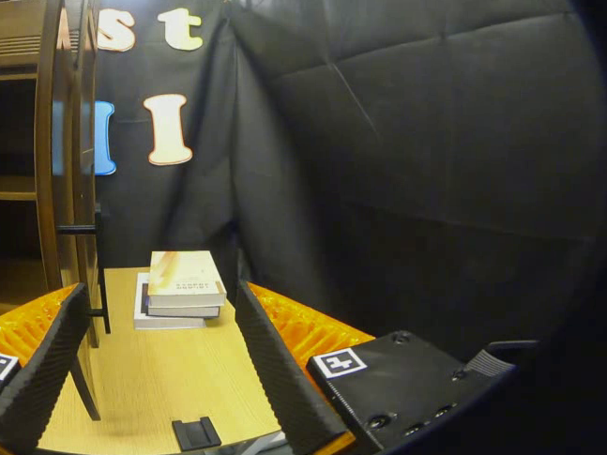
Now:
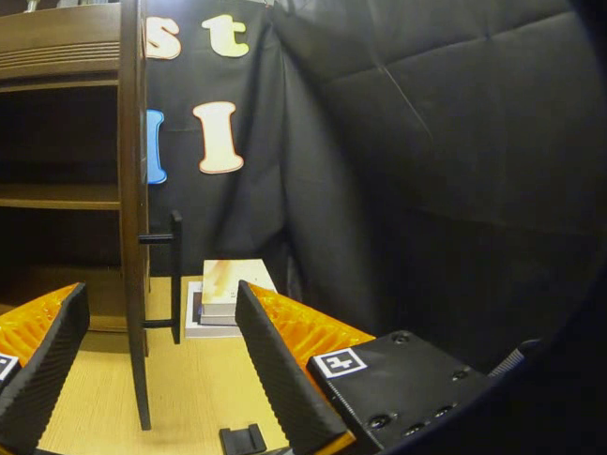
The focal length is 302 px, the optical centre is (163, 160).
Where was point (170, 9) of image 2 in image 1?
[127, 2]
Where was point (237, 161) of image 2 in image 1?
[187, 154]
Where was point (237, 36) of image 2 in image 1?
[192, 29]
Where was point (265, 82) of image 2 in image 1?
[217, 75]
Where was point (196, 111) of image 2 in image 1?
[147, 103]
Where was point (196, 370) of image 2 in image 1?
[145, 361]
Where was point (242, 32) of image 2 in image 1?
[197, 26]
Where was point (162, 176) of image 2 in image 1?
[112, 168]
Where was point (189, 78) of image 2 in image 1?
[141, 70]
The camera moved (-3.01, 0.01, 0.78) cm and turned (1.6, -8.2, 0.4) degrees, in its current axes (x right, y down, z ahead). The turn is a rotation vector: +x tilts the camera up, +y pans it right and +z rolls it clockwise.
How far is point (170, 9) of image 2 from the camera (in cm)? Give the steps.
In image 1: (127, 2)
Lens distortion: too large to triangulate
Depth ≈ 130.6 cm
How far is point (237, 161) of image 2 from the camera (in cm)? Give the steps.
In image 1: (187, 154)
Lens distortion: small
Without the rotation = (187, 154) rotated by (-1.6, 8.2, -0.4) degrees = (231, 162)
Shift in x = 231 - 237 = -6 px, too small to triangulate
Depth ≈ 121.0 cm
